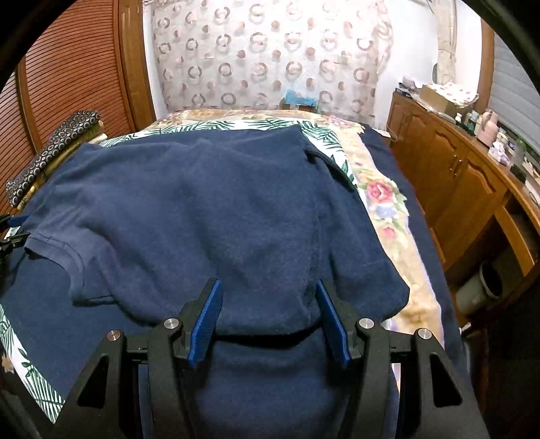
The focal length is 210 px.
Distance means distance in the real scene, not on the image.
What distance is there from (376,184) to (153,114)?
228.6cm

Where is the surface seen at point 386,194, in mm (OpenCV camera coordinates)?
(423, -134, 692)

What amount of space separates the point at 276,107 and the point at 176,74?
1.14 meters

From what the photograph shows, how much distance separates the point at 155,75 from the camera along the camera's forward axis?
1.59m

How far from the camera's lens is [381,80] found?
1.43 meters

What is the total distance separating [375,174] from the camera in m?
0.78

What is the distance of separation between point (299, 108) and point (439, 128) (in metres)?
1.16

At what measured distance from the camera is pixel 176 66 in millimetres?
1541

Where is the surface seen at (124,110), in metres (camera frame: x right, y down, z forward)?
(-0.954, -0.790, 0.981)

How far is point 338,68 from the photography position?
1438 mm

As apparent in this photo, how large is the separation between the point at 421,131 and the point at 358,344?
5.763 feet

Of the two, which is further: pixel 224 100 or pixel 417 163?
pixel 224 100

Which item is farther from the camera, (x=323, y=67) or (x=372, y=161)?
(x=323, y=67)

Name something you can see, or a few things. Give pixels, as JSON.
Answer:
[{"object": "wooden cabinet", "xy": [455, 175]}, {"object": "leaf-print sheet", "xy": [323, 135]}, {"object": "louvred wooden door", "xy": [67, 67]}]

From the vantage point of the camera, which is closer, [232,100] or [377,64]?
[377,64]

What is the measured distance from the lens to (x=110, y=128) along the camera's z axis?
0.93 m

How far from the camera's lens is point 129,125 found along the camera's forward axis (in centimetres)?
108.4

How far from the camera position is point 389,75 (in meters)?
1.37
